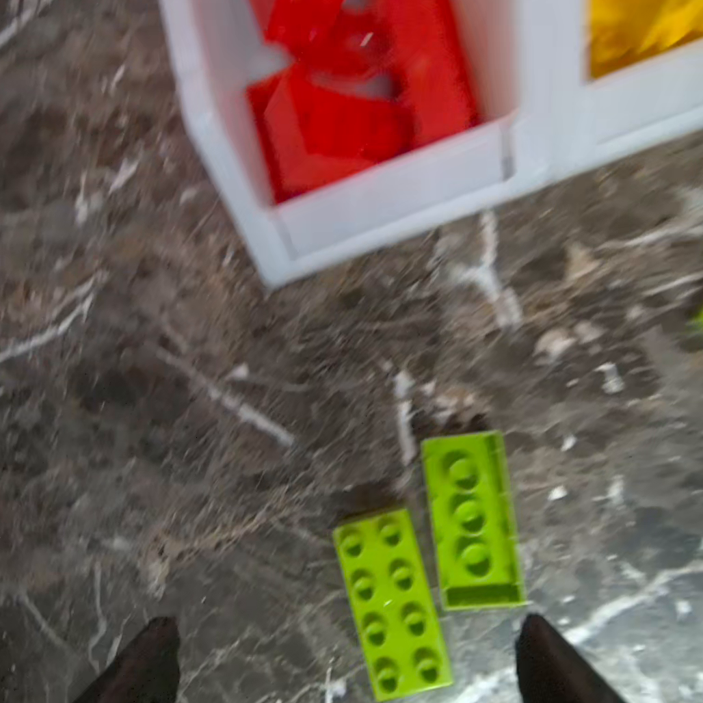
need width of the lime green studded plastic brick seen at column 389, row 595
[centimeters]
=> Close to 3.2 cm.
